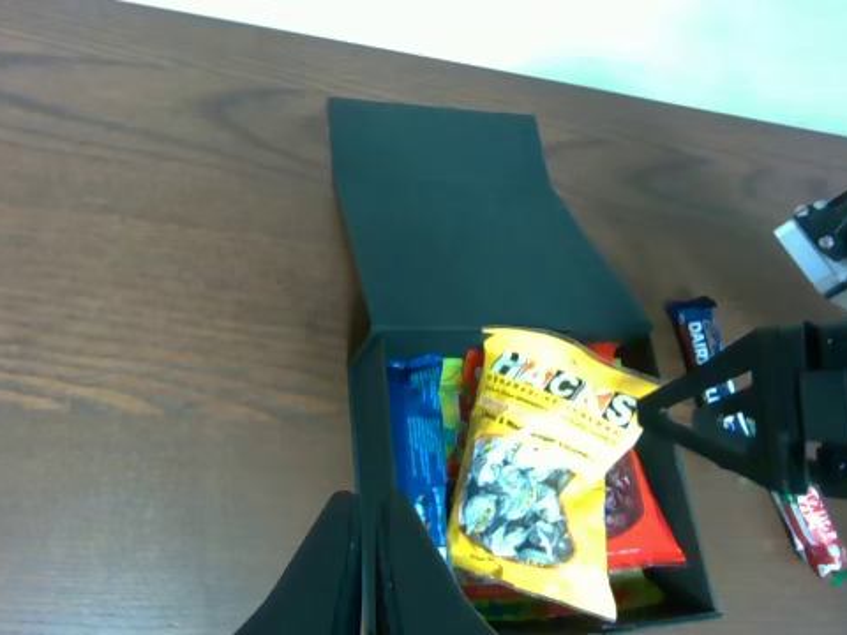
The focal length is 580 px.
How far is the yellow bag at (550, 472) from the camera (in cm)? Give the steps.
Real size ≈ 14.9 cm
Opposite edges: (527, 591), (575, 344)
Size in pixels = sqrt((575 - 527)^2 + (591 - 344)^2) = 252 px
Distance = focal length * real size / size in pixels = 580 * 14.9 / 252 = 34.3 cm
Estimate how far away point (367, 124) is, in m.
0.499
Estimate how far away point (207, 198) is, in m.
0.440
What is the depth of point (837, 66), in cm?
57.4
